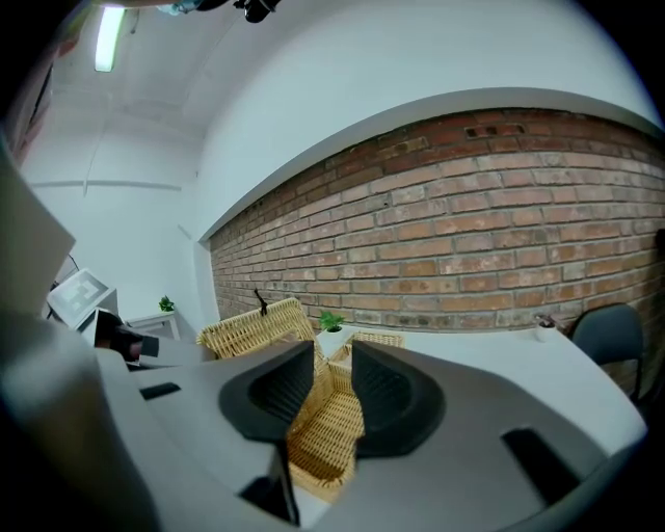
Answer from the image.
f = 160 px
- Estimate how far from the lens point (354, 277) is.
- 0.565 m
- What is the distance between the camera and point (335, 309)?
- 0.622 m
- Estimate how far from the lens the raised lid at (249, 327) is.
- 0.174 m
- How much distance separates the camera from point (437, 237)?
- 0.403 m
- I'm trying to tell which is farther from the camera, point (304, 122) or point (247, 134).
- point (247, 134)
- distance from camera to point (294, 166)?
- 0.575 m
